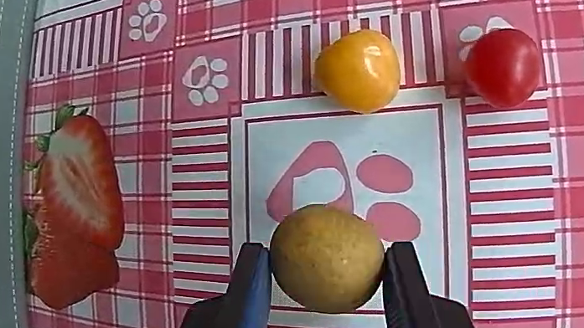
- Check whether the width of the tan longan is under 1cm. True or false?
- false
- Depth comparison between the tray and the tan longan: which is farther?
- the tray
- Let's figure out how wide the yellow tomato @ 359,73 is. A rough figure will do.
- approx. 2cm
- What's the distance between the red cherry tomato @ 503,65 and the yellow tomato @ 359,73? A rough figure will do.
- approx. 4cm
